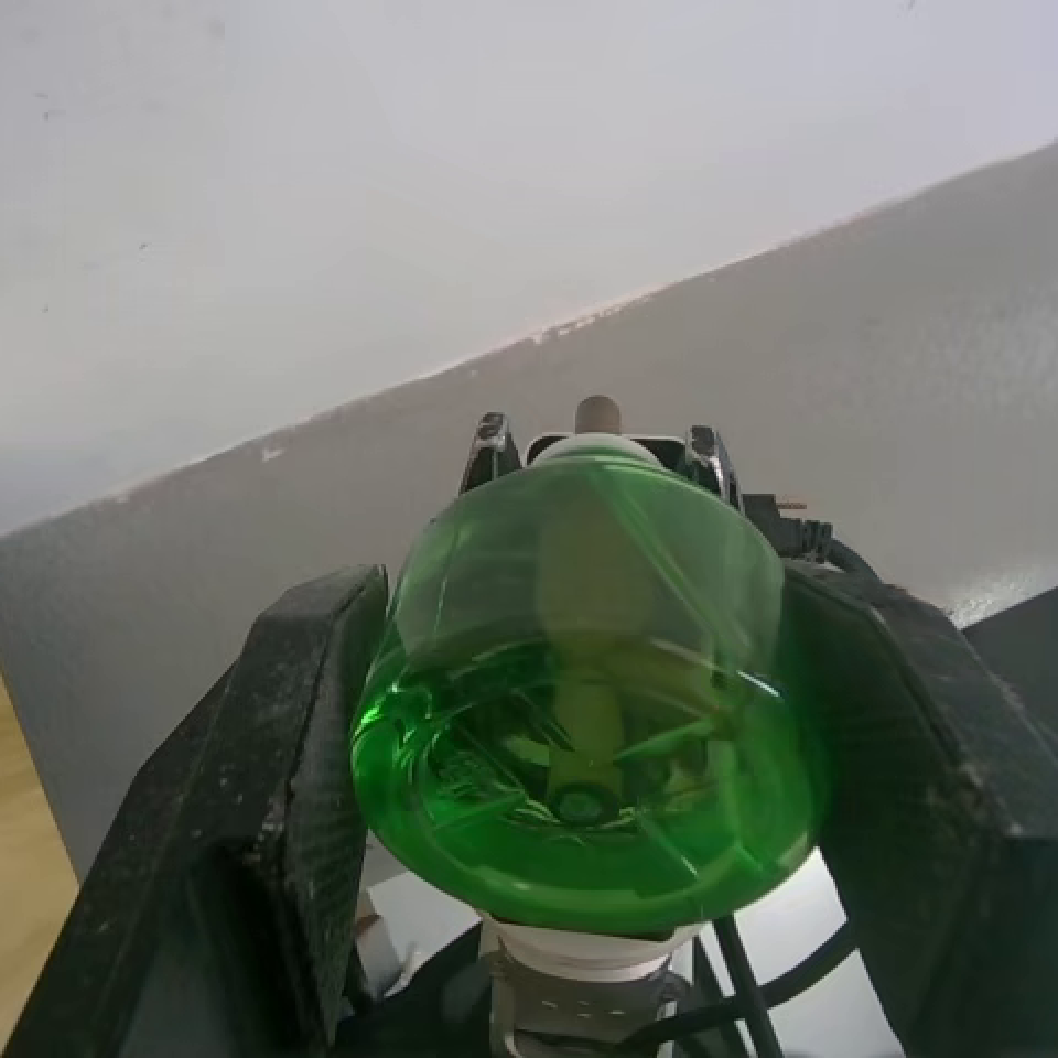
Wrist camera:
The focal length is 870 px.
The shared green bottle is approximately 3.9 cm in width.
From the viewpoint of this photo, the shared green bottle is 8.1 cm away.
